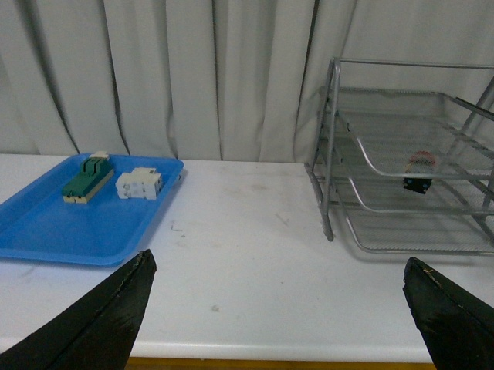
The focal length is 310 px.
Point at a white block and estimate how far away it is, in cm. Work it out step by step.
Position in the image: (140, 184)
Opposite edges: (116, 182), (161, 184)
Size in pixels = √((161 − 116)² + (184 − 182)²) = 45 px
Actual size ≈ 8.1 cm
Depth = focal length × actual size ÷ size in pixels = 310 × 8.1 ÷ 45 = 55.8 cm
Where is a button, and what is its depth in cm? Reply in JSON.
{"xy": [417, 173], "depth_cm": 37.6}
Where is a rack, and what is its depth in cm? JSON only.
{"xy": [331, 147], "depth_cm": 49.8}
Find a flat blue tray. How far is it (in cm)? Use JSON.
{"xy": [46, 232], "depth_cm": 50.0}
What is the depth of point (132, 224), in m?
0.52
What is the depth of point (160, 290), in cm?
40.7
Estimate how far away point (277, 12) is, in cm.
54.7
